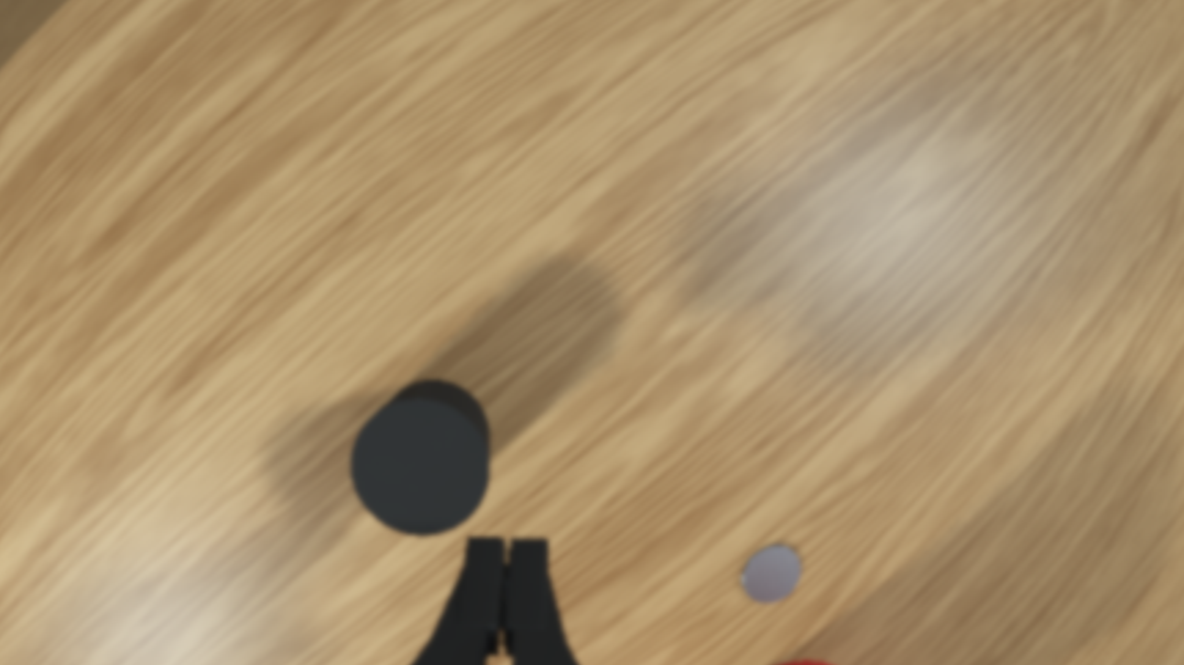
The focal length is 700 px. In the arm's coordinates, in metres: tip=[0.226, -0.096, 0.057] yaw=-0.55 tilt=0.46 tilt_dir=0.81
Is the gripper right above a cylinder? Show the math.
Cylinder: pixel (424, 460)
Where the gripper would land: (501, 473)
Error right in the image: about -0.019 m
Error up in the image: about 0.014 m
Image right, in the arm's axes = (cos(yaw), sin(yaw)) = (cos(-0.55), sin(-0.55)) = (0.853, -0.523)
Image up, in the arm's axes = (-sin(yaw), cos(yaw)) = (0.523, 0.853)
Move = error right * image right + error up * image up = -0.019 * (0.853, -0.523) + 0.014 * (0.523, 0.853) = (-0.009, 0.022) m
New position = tip + move = (0.226, -0.096) + (-0.009, 0.022) = (0.217, -0.074) m
Length of the move = sqrt((-0.009)^2 + 0.022^2) = 0.024 m
Lined up (within 0.02 m)? 0.024 >= 0.02, so no
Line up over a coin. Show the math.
Coin: pixel (770, 572)
Where the gripper would land: (501, 473)
Error right in the image: about 0.086 m
Error up in the image: about -0.035 m
Image right, in the arm's axes = (cos(yaw), sin(yaw)) = (cos(-0.55), sin(-0.55)) = (0.853, -0.523)
Image up, in the arm's axes = (-sin(yaw), cos(yaw)) = (0.523, 0.853)
Move = error right * image right + error up * image up = 0.086 * (0.853, -0.523) + (-0.035) * (0.523, 0.853) = (0.055, -0.075) m
New position = tip + move = (0.226, -0.096) + (0.055, -0.075) = (0.281, -0.171) m
Length of the move = sqrt(0.055^2 + (-0.075)^2) = 0.093 m
Lined up to begin with (within 0.02 m)? 0.093 >= 0.02, so no
